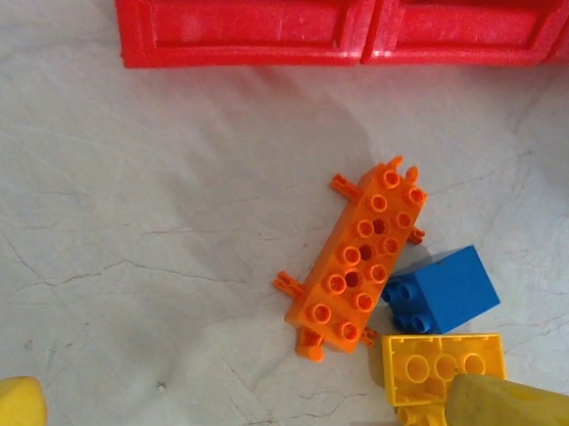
After a horizontal flip of the image, would the orange lego at (336, 298) sit on the right side of the blue brick at (432, 298)? Format: JSON Answer: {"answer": "yes"}
Viewing the camera frame through a mirror by mistake, on which side of the gripper would the blue brick at (432, 298) seem to be, left or right? Format: JSON Answer: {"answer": "left"}
